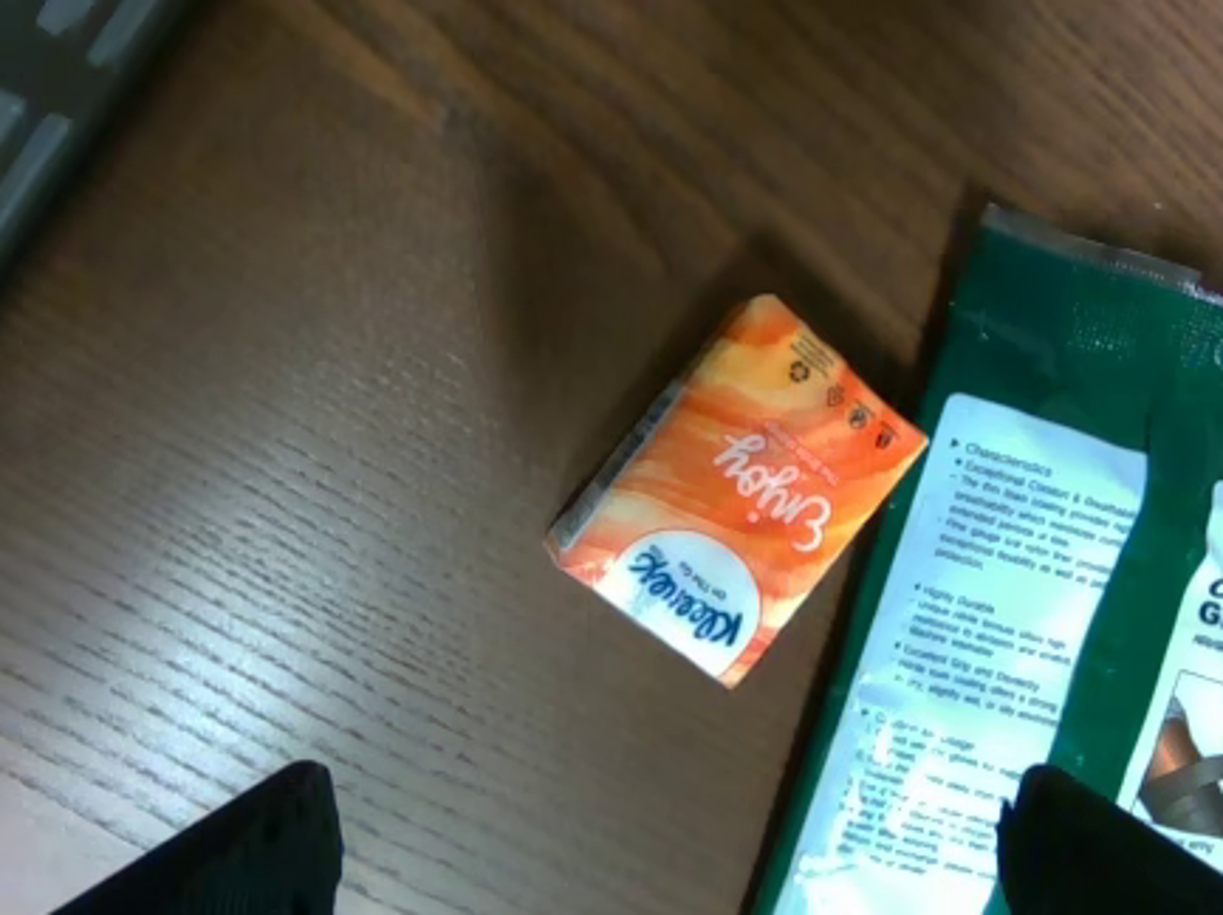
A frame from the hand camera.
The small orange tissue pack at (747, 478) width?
About 2.9 inches.
